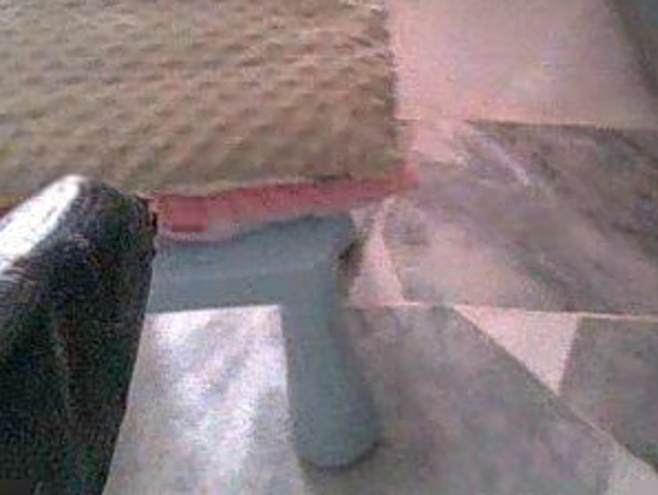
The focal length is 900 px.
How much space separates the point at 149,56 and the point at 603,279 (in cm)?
60.7

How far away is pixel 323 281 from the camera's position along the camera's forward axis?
0.707 metres

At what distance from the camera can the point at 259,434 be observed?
937mm

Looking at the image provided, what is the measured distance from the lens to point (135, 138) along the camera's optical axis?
2.018 feet

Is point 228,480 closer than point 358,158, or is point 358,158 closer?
point 358,158

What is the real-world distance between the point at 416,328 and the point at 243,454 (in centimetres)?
22.7

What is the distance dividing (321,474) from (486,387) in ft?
0.629

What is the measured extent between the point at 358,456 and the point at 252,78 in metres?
0.428

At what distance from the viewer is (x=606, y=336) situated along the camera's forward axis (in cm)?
98.0

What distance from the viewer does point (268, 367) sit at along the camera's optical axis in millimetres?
983

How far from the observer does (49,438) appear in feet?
0.253

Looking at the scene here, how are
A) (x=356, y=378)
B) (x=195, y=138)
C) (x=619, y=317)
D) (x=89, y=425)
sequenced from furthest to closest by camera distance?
(x=619, y=317) > (x=356, y=378) > (x=195, y=138) > (x=89, y=425)

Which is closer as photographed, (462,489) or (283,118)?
(283,118)

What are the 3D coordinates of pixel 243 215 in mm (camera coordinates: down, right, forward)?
(-24, -62, 673)

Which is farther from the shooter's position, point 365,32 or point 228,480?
point 228,480

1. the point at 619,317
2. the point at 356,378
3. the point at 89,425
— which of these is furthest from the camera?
the point at 619,317

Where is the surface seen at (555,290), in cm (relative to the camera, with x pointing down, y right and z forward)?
(4.9, 25.8, 102.1)

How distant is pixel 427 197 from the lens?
1125 mm

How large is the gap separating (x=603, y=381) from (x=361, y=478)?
273mm

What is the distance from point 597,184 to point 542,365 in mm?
281

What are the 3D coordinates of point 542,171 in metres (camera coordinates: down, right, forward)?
(-0.097, 0.274, 1.141)

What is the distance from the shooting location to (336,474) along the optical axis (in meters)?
0.905

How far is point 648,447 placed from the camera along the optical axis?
90.0cm
